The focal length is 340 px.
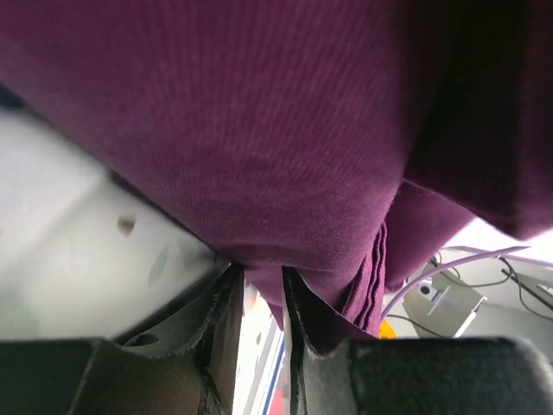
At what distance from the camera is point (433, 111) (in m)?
0.053

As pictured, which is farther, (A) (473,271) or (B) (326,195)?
(A) (473,271)

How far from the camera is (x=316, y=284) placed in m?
0.116

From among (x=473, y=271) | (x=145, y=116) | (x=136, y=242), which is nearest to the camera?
(x=145, y=116)

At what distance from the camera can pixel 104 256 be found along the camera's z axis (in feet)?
0.227

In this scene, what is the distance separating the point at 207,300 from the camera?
9.9 cm

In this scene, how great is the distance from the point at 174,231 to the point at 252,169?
0.145 ft

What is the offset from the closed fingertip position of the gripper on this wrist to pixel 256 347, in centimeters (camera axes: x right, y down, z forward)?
(-1.1, 7.9, 10.5)

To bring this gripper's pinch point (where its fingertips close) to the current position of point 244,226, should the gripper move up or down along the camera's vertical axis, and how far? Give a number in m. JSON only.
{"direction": "up", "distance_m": 0.020}

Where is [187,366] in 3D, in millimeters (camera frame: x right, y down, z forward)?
(-18, 29, 63)

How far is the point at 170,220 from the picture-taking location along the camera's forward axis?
0.094m

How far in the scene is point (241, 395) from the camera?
0.230 metres

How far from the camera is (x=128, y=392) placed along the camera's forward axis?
0.150ft

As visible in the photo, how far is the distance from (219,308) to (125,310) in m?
0.026

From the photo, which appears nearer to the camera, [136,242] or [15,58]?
[15,58]

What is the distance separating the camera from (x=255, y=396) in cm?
29.1

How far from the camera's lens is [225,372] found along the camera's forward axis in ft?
0.349

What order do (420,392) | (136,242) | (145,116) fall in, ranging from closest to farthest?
(420,392)
(145,116)
(136,242)

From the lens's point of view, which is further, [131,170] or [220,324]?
[220,324]

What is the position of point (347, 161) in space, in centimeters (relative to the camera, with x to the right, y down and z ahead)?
(1.2, -0.9, 6.0)

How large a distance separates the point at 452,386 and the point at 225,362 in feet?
0.293

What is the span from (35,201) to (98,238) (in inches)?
0.66

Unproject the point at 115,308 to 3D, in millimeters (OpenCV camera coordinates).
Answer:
(-38, 22, 76)

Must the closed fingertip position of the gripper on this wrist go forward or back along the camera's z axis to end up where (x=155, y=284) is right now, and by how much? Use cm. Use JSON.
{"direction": "back", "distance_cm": 5.7}

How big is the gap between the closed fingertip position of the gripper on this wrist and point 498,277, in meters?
0.895

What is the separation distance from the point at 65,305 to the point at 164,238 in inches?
1.31

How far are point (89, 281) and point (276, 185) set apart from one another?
1.65 inches
